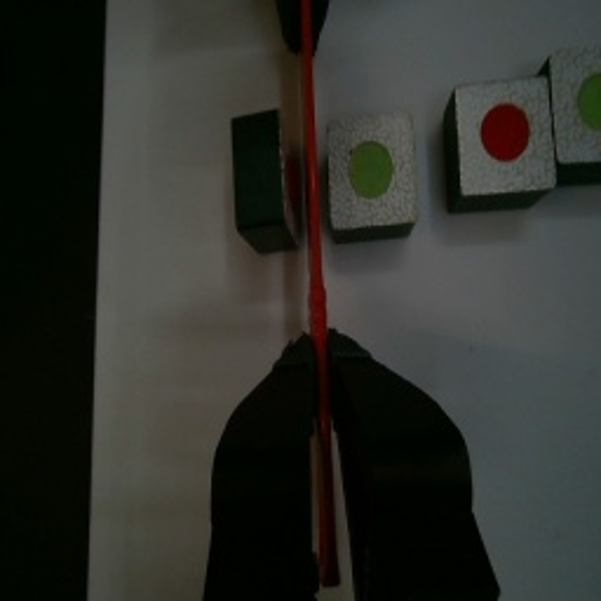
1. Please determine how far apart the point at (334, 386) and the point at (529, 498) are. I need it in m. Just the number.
0.112
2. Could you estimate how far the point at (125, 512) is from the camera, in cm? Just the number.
17.9
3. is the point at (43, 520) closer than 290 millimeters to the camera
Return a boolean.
True
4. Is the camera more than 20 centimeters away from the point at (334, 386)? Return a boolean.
False
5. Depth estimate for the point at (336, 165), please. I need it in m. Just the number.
0.157
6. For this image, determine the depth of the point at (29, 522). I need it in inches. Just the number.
7.3
